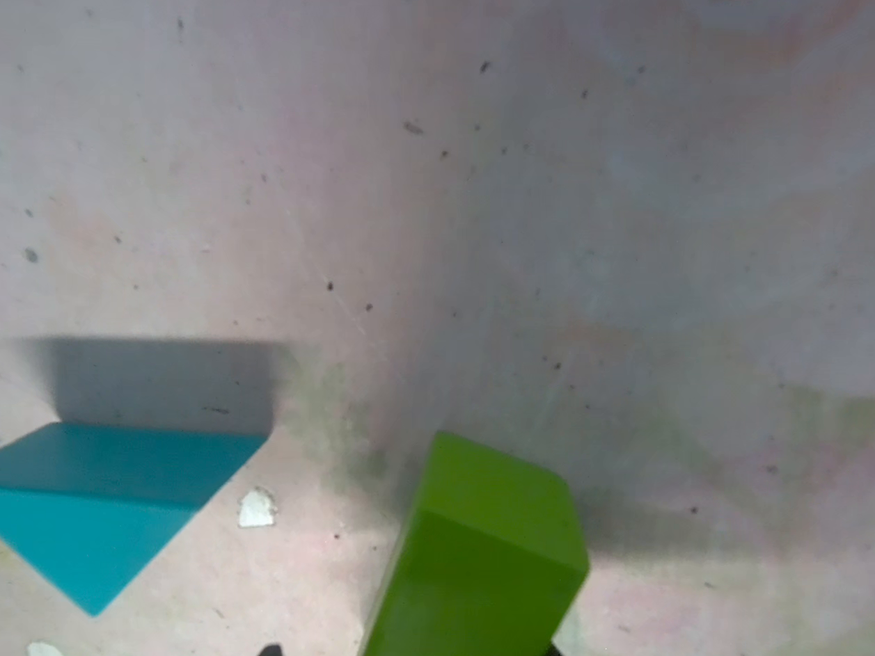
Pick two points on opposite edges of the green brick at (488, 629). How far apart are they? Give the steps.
Physical size ≈ 3.0 cm
Endpoints: (382, 592), (546, 649)
Size in the image = √((546 - 382)² + (649 - 592)²) = 174 px
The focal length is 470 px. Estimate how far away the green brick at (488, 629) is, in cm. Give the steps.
Depth = focal length × physical size / size in the image = 470 × 3.0 / 174 = 8.1 cm
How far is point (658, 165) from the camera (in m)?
0.082
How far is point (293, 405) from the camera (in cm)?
10.8
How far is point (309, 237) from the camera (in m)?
0.095
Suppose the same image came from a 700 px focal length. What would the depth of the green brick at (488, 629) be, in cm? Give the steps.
Depth = focal length × physical size / size in the image = 700 × 3.0 / 174 = 12.1 cm
